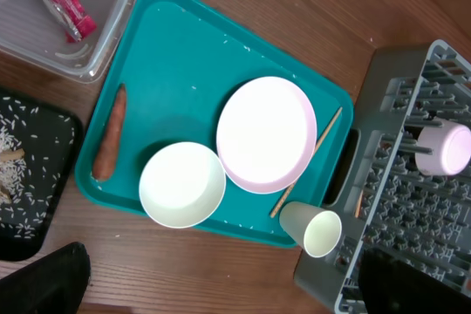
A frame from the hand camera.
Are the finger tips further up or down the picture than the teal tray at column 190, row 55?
In the picture, the finger tips appear further down.

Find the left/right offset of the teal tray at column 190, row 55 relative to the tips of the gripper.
Something like 4.9 centimeters left.

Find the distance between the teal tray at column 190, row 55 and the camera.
It's 39.9 centimeters away.

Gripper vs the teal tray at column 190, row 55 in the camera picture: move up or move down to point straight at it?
Needs to go up.

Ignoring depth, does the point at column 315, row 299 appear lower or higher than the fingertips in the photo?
The point at column 315, row 299 is lower in the photo.

